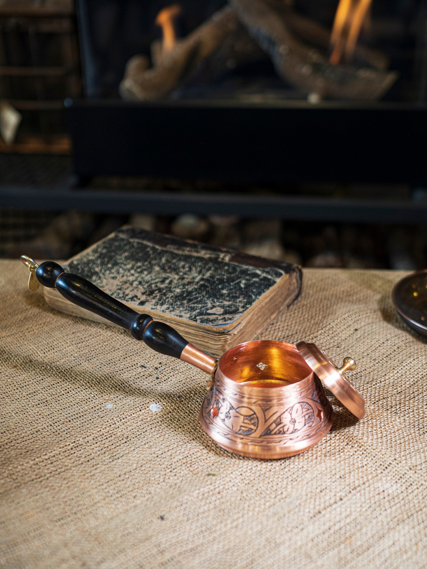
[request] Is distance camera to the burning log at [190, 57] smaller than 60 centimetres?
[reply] No
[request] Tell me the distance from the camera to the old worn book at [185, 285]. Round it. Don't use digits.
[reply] Sixty-seven centimetres
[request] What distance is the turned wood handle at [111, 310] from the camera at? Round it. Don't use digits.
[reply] Fifty-five centimetres
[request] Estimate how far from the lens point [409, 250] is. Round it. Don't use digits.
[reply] One hundred thirty-five centimetres
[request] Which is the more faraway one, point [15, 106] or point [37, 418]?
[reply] Point [15, 106]
